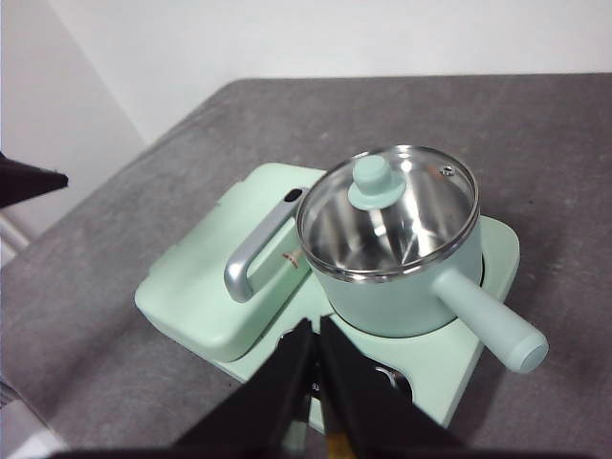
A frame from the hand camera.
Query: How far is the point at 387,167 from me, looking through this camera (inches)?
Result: Maybe 13.6 inches.
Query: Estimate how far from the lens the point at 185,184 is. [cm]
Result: It's roughly 79.0 centimeters from the lens.
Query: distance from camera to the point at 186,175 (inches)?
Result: 32.0 inches, roughly.
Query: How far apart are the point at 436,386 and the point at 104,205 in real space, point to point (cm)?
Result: About 71.7 centimeters.
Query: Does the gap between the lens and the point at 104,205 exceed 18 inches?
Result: Yes
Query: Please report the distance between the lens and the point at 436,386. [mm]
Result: Around 335 millimeters.
